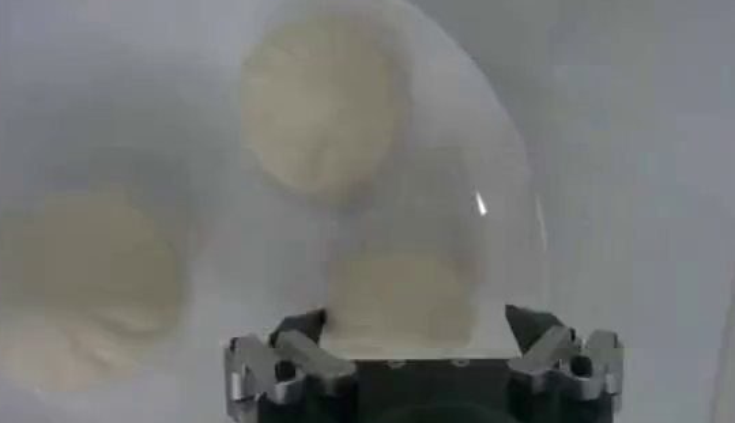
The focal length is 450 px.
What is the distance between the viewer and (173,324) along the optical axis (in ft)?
0.701

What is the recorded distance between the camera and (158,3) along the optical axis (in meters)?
0.196

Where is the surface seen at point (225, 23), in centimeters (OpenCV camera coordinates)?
(-6.5, -8.6, 20.6)

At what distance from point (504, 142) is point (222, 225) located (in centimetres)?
14.9

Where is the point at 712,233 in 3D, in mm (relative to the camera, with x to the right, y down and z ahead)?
(251, 16, 303)

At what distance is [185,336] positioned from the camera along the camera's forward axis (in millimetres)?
215

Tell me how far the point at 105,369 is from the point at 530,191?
226 mm

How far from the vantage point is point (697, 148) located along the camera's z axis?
0.975 feet

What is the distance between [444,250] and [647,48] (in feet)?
0.654

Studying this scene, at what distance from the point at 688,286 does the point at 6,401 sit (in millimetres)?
397

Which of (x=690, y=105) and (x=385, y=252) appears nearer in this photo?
(x=385, y=252)

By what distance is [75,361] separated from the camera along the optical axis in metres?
0.204

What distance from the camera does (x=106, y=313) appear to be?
0.206 metres

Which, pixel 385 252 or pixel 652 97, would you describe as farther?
pixel 652 97

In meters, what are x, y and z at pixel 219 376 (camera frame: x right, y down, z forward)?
(-0.071, 0.080, 0.220)

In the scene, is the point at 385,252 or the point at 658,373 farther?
the point at 658,373

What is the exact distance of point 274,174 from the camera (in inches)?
8.77

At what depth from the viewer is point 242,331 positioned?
22.2cm

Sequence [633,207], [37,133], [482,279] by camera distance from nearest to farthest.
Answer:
[37,133], [482,279], [633,207]

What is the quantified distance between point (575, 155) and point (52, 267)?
284mm

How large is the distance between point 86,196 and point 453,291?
0.185 meters

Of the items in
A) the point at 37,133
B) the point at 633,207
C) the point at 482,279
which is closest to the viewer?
the point at 37,133

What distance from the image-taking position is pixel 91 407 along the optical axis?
206 mm
